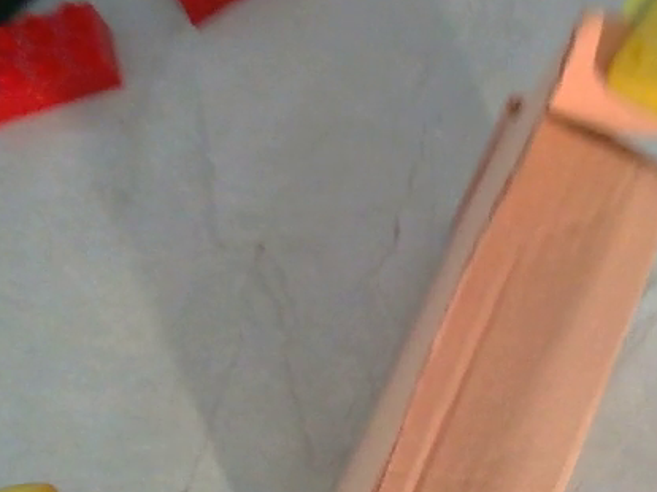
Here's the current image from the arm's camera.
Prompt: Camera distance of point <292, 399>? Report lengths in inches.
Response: 9.1 inches

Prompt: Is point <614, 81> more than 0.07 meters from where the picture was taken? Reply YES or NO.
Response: YES

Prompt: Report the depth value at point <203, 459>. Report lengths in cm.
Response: 23.0 centimeters

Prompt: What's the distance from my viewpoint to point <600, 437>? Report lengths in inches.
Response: 8.5 inches

